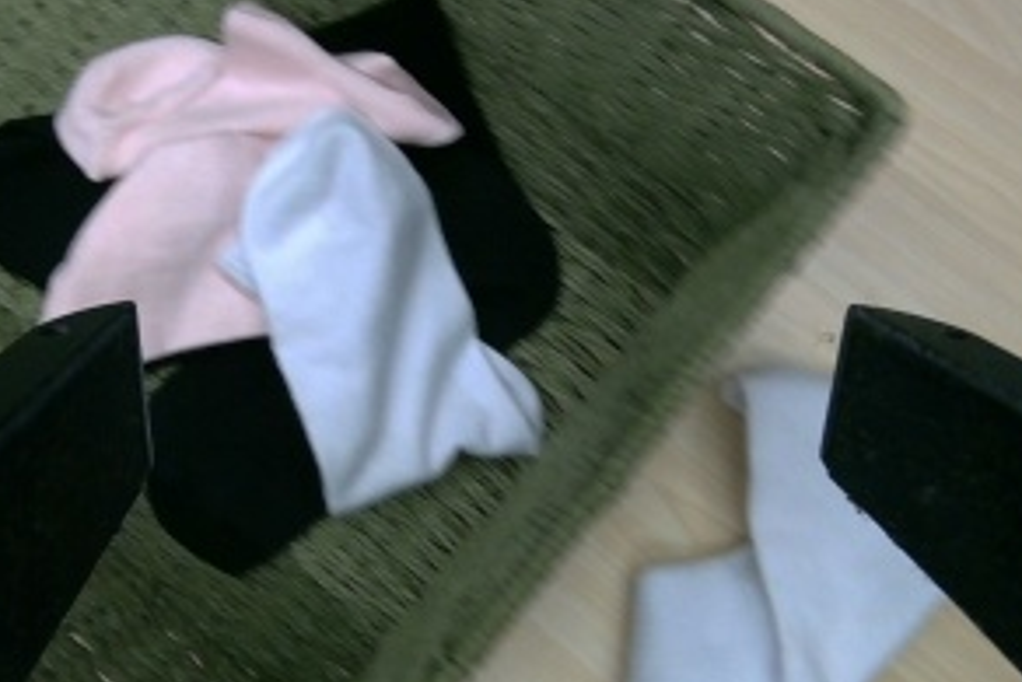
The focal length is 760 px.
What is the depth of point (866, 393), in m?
0.086
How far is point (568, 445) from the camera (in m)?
0.244
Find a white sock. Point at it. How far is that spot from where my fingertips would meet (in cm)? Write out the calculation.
Where the fingertips would meet: at (475, 330), depth: about 11.2 cm
White sock: at (407, 396), depth: about 26.9 cm
Ahead = object depth - fingertip depth = 26.9 - 11.2 = 15.7 cm
Right of the fingertips: about -1.1 cm
Down from the fingertips: about 3.3 cm
Distance = sqrt(ahead^2 + right^2 + down^2) = sqrt(15.7^2 + (-1.1)^2 + 3.3^2) = 16.1 cm
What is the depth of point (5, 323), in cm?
31.0
